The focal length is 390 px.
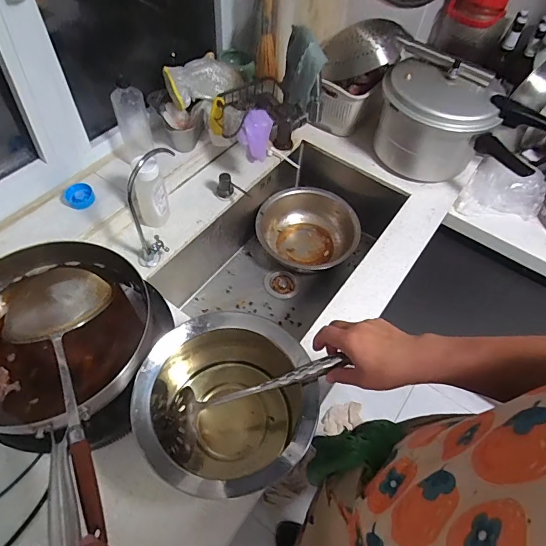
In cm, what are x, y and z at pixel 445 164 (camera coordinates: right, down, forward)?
(43.1, -27.1, 98.6)

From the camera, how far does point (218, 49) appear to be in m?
1.112

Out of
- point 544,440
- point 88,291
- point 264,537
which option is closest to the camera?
point 544,440

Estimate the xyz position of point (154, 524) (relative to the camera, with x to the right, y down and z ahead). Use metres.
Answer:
(-0.184, 0.392, 0.614)

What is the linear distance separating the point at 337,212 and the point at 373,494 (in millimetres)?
896

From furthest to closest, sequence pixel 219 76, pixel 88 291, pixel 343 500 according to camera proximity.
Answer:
pixel 219 76, pixel 88 291, pixel 343 500

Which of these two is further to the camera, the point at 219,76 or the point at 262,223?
the point at 262,223

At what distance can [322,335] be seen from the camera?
55.6cm

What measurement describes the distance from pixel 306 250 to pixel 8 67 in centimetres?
81.7

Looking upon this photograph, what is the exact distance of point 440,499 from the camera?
31.9 cm

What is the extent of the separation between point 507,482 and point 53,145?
918 millimetres

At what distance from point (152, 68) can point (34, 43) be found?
48.0 cm

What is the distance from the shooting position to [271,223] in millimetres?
1214

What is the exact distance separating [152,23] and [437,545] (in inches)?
51.46

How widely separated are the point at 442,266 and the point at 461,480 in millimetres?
915

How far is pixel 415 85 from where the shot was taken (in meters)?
0.944

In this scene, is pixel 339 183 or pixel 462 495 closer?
pixel 462 495

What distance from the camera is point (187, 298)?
1.070 meters

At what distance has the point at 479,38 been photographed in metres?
1.154

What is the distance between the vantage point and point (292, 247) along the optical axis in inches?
47.11

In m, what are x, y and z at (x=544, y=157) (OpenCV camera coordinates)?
(0.765, -0.324, 1.108)

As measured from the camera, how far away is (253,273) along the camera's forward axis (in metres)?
1.139
